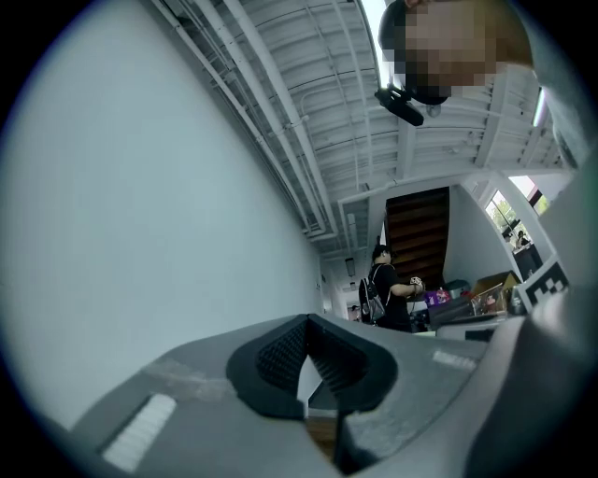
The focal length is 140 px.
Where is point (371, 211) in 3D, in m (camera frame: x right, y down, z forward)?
(1.094, -0.494, 2.097)

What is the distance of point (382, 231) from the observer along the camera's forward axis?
248.6 centimetres

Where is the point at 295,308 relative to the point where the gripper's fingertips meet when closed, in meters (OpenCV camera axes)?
(-0.080, 0.602, 1.196)

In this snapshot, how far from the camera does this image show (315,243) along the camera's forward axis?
9.513 feet

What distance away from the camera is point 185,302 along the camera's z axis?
408mm

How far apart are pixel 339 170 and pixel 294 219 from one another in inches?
36.30

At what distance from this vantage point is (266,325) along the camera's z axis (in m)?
0.085

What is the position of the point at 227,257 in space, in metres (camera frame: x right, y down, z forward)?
(-0.397, 0.079, 0.685)

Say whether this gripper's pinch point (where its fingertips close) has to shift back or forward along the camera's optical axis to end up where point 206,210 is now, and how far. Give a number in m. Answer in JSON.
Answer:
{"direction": "forward", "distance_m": 0.505}

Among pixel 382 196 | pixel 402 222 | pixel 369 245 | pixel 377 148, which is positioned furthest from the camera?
pixel 369 245

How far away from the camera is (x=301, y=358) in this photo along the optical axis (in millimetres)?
92

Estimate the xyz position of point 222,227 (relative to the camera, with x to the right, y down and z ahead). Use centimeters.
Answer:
(-43.7, -8.1, 70.4)

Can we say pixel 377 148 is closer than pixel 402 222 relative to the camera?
Yes

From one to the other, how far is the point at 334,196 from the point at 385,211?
0.876 m

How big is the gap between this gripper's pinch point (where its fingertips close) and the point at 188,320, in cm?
56.4

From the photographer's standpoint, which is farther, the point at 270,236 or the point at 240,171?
the point at 270,236

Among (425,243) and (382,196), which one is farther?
(425,243)

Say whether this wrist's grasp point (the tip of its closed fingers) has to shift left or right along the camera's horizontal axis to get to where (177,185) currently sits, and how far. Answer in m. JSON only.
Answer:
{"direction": "left", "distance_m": 0.553}

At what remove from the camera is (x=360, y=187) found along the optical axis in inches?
75.66

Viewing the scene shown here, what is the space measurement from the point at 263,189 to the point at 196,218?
85.0 centimetres

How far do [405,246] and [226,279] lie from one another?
2.773m

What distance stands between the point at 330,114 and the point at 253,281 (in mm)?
1704

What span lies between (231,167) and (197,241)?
0.615 metres

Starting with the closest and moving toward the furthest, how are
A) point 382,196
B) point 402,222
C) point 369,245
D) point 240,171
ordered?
point 240,171 → point 382,196 → point 402,222 → point 369,245

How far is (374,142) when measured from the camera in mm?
1375

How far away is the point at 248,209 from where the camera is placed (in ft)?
3.199

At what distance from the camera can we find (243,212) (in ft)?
2.991
